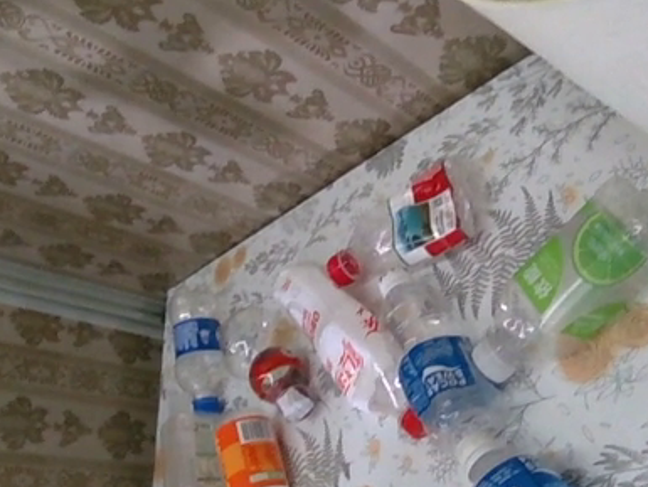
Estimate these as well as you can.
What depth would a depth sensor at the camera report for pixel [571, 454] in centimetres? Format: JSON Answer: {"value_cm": 42.9}
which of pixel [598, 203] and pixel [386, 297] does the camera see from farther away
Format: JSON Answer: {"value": "pixel [386, 297]"}
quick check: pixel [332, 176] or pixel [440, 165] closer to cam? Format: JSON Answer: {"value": "pixel [440, 165]"}
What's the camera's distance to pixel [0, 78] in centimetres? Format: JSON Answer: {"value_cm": 60.5}
